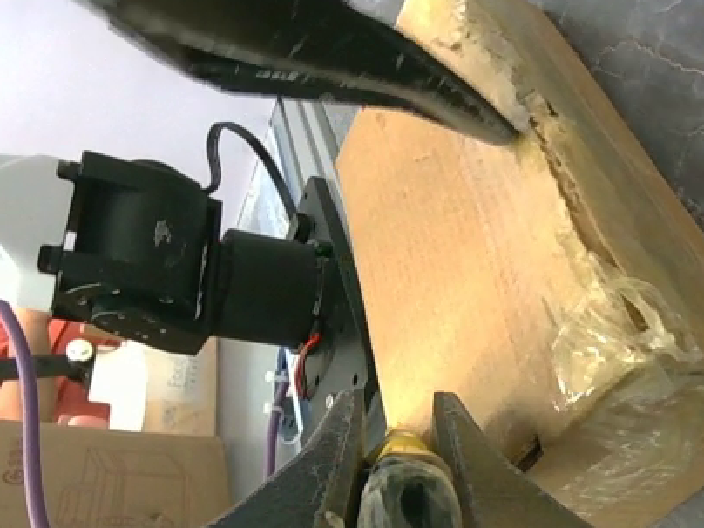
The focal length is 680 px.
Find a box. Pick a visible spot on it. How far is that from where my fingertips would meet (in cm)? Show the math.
Where the fingertips would meet: at (404, 405), depth ~ 14.9 cm
Box: at (542, 283), depth ~ 14.4 cm
Ahead = object depth - fingertip depth = 14.4 - 14.9 = -0.5 cm
Right of the fingertips ~ 2.9 cm
Down from the fingertips ~ -2.6 cm
Distance = sqrt(ahead**2 + right**2 + down**2) = sqrt((-0.5)**2 + 2.9**2 + (-2.6)**2) = 3.9 cm
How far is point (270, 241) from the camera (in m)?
0.383
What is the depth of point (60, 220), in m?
0.313
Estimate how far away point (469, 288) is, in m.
0.172
